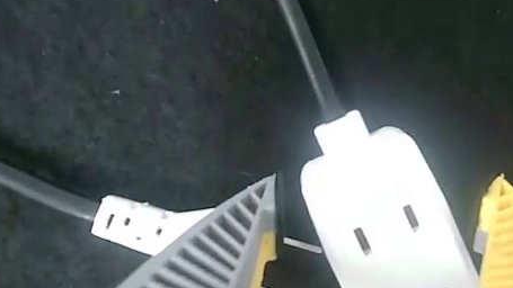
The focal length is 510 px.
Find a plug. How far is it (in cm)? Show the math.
Position in the image: (398, 257)
Edges: (328, 258), (447, 204)
Size in the image = √((447 - 328)² + (258 - 204)²) = 131 px
Physical size ≈ 2.8 cm
Distance = focal length · physical size / size in the image = 510 · 2.8 / 131 = 10.9 cm
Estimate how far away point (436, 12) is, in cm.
12.9
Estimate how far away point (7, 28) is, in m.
0.122
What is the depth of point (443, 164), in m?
0.135
